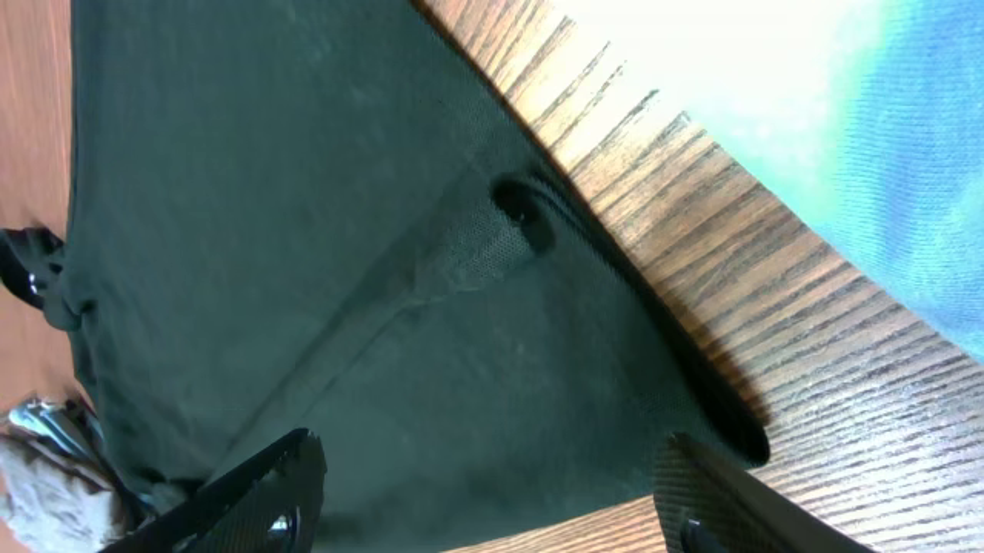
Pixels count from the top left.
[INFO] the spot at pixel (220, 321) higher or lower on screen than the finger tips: higher
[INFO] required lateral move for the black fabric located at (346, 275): left
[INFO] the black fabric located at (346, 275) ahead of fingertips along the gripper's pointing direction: 0.119m
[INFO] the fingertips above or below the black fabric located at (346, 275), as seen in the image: below
